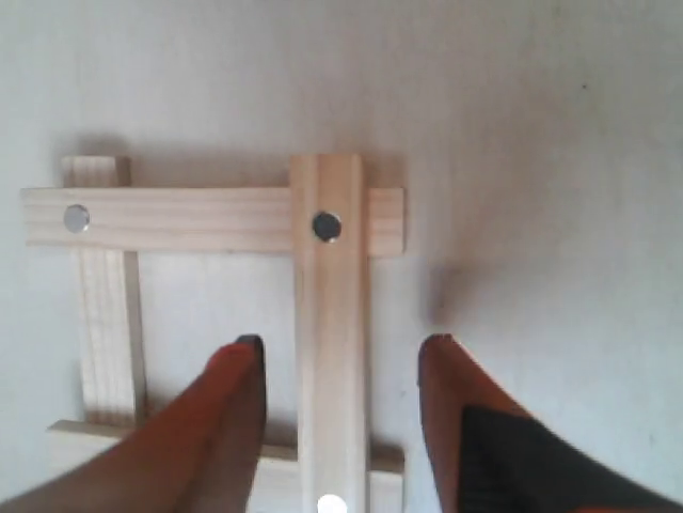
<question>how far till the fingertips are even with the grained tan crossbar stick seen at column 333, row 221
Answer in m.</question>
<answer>0.015 meters</answer>
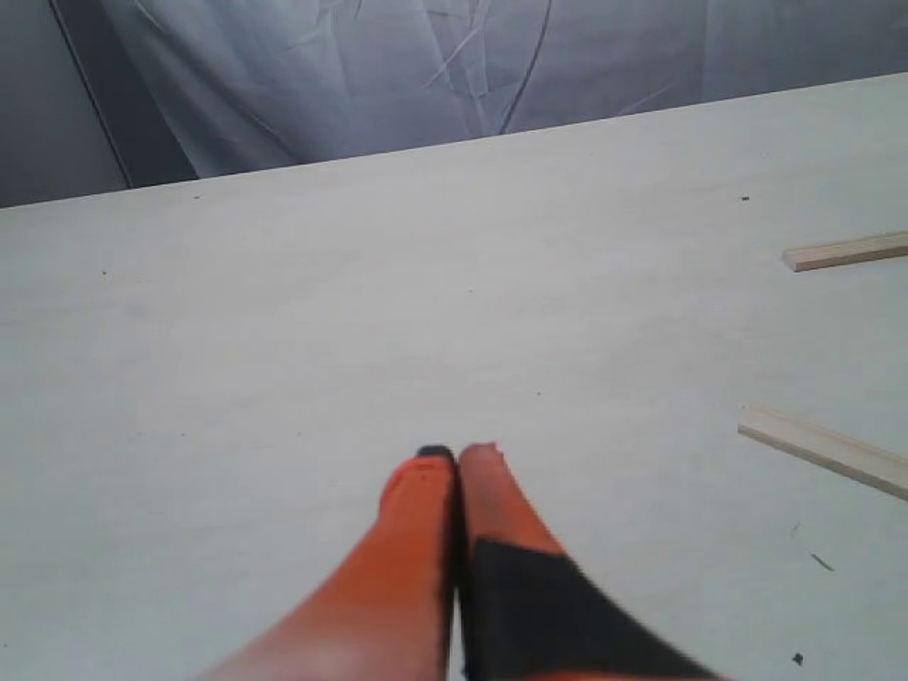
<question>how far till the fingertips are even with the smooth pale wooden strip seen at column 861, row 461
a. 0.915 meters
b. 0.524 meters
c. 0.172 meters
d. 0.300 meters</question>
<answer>c.</answer>
